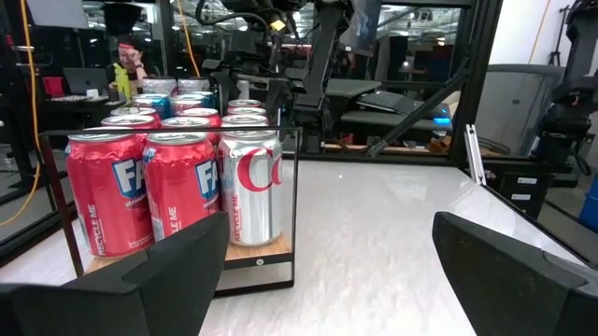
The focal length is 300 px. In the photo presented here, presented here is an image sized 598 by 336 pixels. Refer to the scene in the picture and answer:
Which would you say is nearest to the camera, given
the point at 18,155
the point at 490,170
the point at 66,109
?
the point at 490,170

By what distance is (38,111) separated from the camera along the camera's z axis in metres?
1.885

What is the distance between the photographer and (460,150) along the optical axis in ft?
2.400

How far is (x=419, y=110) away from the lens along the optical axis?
710mm

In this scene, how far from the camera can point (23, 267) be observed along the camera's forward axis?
0.348 metres

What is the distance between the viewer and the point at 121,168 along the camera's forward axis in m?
0.270

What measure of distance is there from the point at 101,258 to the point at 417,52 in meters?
2.510

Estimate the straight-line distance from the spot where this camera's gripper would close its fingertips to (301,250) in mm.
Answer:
303

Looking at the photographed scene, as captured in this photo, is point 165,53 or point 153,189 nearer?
point 153,189

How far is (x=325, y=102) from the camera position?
717mm

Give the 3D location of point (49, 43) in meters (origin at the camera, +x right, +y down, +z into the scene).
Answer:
(-2.183, -1.107, 2.584)

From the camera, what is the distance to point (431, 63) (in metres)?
2.321

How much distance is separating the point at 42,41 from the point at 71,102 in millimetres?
1286

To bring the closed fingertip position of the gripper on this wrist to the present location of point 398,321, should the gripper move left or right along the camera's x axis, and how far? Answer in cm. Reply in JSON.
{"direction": "right", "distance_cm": 8.4}

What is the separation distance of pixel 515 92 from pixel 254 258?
4.115 feet

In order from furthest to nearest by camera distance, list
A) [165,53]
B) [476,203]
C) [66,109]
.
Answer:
[165,53], [66,109], [476,203]

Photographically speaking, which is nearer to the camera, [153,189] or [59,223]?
[153,189]

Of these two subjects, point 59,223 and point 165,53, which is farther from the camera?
point 165,53

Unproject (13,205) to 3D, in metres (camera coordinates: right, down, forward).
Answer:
(-2.200, 0.262, 2.285)

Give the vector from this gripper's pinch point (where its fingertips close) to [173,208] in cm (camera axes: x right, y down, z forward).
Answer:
(-12.5, 1.4, 16.0)

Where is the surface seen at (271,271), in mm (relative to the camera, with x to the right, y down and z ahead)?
(-34, 111, 336)

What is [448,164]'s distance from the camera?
2.464 ft

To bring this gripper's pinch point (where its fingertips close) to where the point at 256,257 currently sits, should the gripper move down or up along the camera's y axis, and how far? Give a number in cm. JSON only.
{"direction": "down", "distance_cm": 6.9}

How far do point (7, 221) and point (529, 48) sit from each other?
370.7 centimetres

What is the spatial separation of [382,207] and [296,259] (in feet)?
0.697

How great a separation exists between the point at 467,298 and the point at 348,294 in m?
0.258

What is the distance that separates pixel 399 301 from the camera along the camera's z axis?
1.042ft
